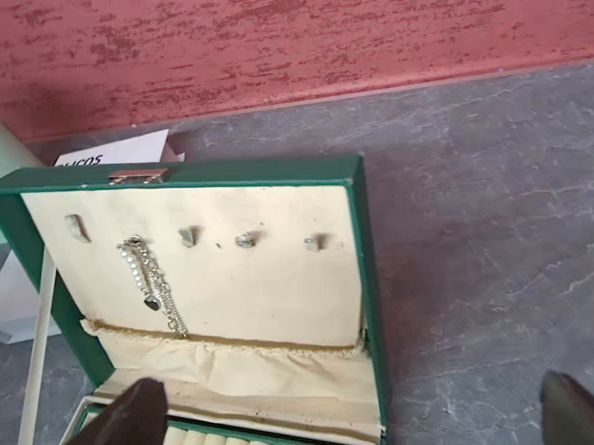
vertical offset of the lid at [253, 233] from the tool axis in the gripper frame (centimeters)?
down: 4.2 centimeters
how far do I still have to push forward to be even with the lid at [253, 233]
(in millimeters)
125 millimeters
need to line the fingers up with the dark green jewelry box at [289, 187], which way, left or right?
left
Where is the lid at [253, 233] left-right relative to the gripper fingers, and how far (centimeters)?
left: 5.4 centimeters
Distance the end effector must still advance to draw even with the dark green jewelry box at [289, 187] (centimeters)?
10.6 centimeters
